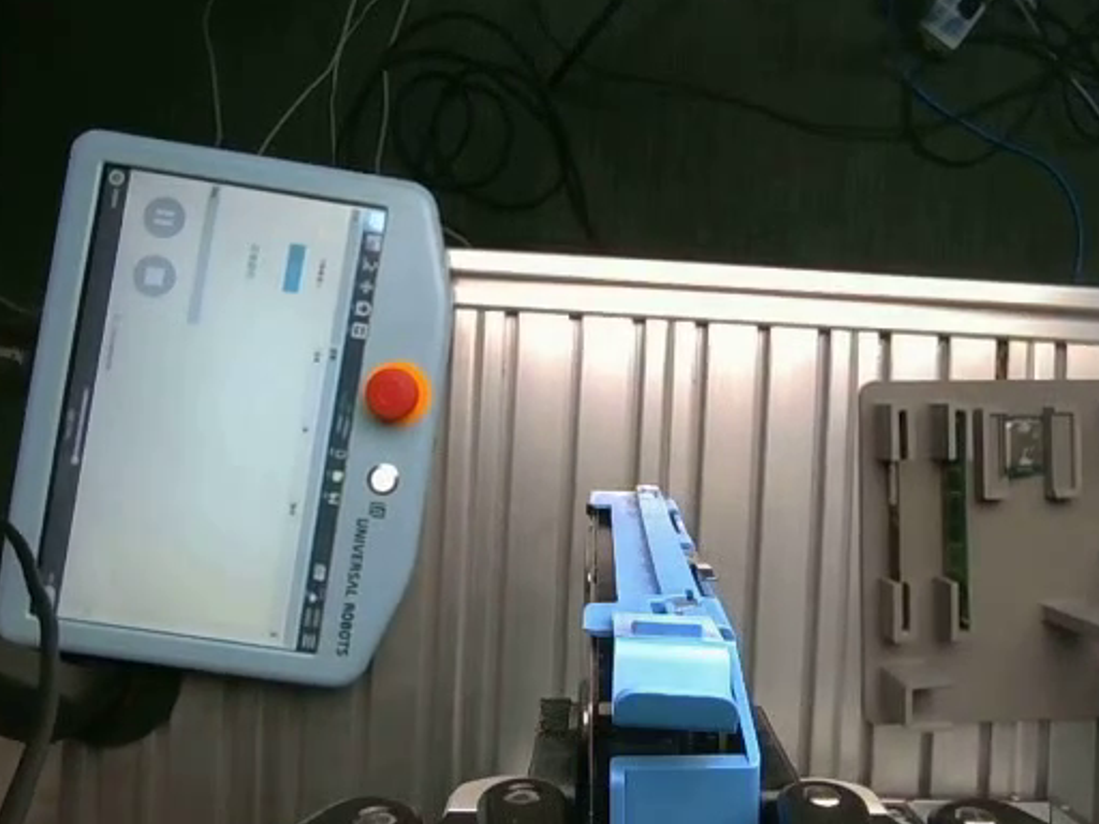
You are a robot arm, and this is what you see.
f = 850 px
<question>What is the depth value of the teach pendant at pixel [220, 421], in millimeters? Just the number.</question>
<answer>486</answer>
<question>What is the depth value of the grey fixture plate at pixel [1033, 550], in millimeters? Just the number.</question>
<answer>539</answer>
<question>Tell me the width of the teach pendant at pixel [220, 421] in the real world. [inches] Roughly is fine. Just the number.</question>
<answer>9</answer>
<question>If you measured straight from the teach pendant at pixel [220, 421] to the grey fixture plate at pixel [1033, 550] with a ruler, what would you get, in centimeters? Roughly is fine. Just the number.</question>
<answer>50</answer>
